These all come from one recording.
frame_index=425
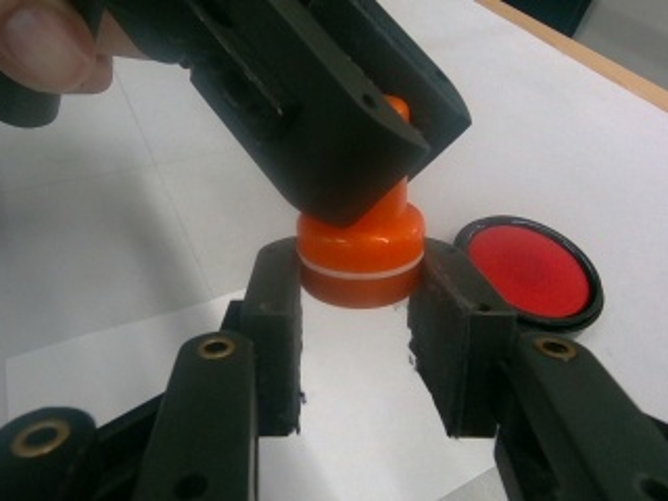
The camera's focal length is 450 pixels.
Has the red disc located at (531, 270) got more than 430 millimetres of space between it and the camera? nope
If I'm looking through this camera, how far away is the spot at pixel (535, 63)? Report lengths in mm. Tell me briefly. Looks like 399 millimetres.
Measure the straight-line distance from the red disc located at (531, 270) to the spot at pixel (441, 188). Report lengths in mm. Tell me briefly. About 74 millimetres apart.
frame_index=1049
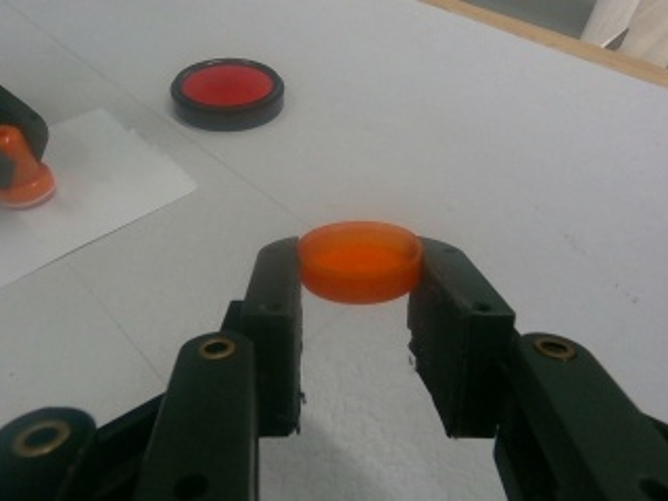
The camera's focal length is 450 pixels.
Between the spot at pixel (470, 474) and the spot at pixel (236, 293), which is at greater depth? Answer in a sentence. It would be the spot at pixel (236, 293).
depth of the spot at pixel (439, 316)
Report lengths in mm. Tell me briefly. Maybe 85 millimetres.
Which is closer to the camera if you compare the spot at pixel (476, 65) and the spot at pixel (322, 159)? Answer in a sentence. That's the spot at pixel (322, 159).
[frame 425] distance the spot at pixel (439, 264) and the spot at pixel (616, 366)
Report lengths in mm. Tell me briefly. 150 millimetres or so.
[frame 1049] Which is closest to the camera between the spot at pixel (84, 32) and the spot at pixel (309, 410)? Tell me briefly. The spot at pixel (309, 410), I think.
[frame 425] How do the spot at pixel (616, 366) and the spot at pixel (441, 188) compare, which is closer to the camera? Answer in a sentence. It looks like the spot at pixel (616, 366) is nearer.
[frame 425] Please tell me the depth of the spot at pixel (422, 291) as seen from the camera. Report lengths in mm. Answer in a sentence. It's roughly 93 millimetres from the lens.
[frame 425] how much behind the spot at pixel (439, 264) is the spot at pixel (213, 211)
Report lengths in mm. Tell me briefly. 132 millimetres.
